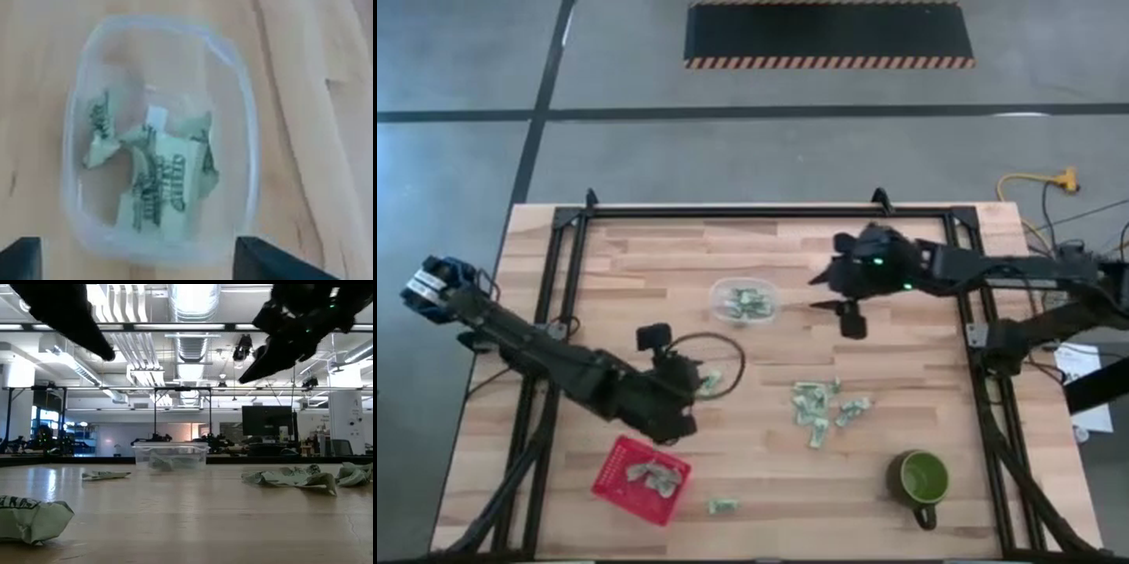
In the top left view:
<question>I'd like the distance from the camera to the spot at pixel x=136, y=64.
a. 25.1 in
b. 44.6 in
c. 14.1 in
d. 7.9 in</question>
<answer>c</answer>
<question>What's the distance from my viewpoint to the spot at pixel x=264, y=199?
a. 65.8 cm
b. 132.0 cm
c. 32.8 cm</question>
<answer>c</answer>
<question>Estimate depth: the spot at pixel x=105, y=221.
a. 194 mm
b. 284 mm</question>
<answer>b</answer>
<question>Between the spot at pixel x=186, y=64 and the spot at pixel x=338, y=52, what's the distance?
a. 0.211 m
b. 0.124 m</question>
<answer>b</answer>
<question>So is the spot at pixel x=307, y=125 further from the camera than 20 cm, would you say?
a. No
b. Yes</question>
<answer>b</answer>
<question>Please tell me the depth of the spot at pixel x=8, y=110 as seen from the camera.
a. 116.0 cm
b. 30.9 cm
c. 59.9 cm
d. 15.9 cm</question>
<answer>b</answer>
